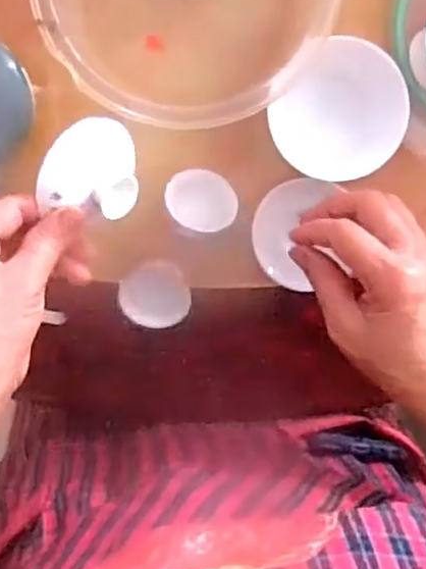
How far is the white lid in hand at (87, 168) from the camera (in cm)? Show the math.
Endpoints: (35, 185), (138, 185)
Actual size: about 5.9 cm
Apparent size = 138 - 35 = 103 px
Focal length: about 670 px
Distance from the camera = focal length * actual size / apparent size = 670 * 5.9 / 103 = 38.4 cm
